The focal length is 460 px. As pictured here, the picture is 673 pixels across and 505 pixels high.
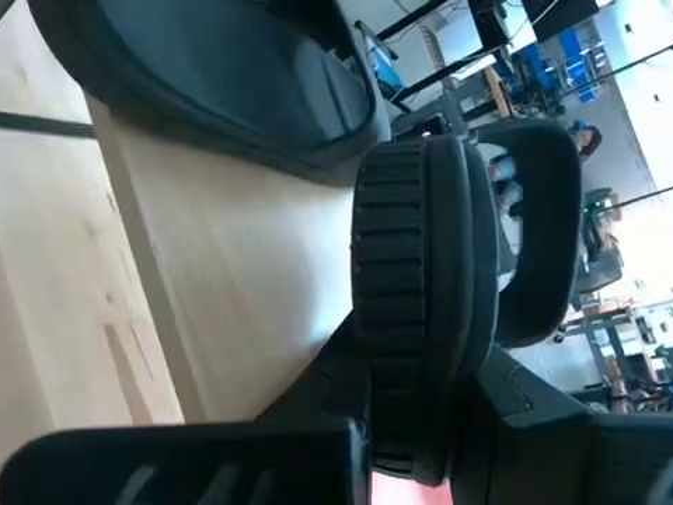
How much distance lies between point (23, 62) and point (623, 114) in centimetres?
386.7

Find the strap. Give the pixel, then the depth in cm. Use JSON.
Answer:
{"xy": [540, 230], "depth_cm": 13.9}

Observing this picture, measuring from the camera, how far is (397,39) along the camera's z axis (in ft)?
11.643

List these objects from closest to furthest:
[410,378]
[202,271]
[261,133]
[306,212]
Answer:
[410,378] → [202,271] → [261,133] → [306,212]

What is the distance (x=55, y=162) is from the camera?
318 mm

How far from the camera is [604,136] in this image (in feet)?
10.900

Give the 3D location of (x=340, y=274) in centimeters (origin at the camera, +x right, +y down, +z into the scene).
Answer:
(0.3, 1.4, 28.3)

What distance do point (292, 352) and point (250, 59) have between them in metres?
0.149

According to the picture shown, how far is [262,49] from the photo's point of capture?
0.248 m

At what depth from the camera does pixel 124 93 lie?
0.557 ft

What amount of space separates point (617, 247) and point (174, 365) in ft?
13.006

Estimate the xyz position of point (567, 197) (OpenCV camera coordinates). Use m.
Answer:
(0.071, -0.017, 0.136)

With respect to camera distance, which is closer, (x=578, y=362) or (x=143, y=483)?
(x=143, y=483)

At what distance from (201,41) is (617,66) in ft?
13.028

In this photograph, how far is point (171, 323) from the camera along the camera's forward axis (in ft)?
0.571

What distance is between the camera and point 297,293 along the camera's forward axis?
0.794 ft

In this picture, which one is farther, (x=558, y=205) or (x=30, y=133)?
(x=30, y=133)

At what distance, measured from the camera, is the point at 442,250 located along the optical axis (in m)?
0.081
